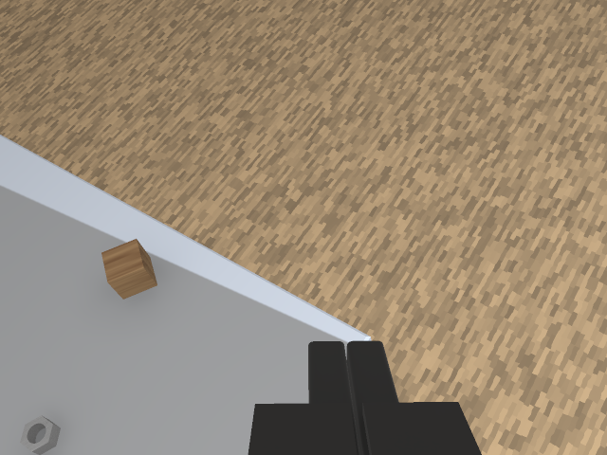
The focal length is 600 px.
Q: What's the remaining forward stroke to the block?
A: I'd say 9.7in.
Q: What's the forward offset of pixel column 138, row 300 from the fingertips along the tool axis?
A: Approximately 10.1in.
Q: How far is the block laterally from where the fingertips are?
A: 5.2in left to line up with the block.
Q: The nut: how far in front of the fingers, along the direction the hand points?
A: 7.4in.
